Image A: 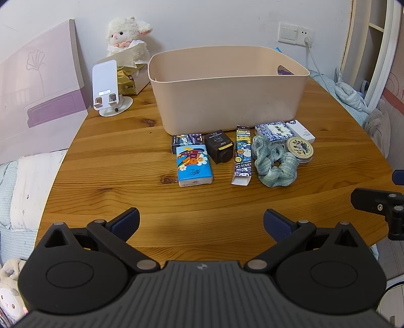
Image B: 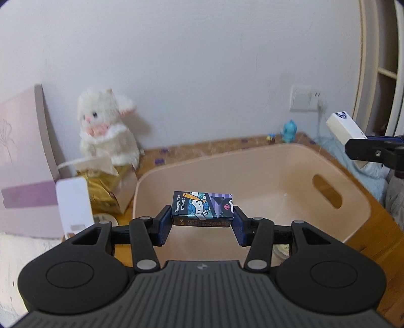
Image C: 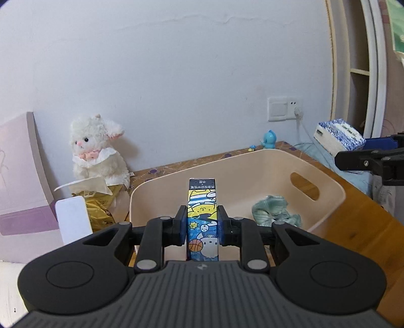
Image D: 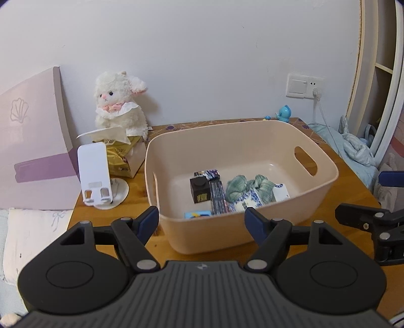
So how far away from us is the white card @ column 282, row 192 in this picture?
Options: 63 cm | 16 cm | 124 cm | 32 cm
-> 32 cm
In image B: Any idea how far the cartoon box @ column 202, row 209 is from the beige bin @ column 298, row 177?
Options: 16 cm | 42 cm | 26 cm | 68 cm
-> 26 cm
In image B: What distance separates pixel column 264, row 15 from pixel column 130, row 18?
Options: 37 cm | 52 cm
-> 37 cm
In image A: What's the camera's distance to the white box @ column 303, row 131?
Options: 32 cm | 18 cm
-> 32 cm
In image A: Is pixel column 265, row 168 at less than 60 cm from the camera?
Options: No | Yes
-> Yes
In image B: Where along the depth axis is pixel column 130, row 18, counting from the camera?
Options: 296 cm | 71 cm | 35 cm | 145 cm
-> 35 cm
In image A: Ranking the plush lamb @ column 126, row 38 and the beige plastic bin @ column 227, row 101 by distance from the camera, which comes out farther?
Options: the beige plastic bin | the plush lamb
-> the plush lamb
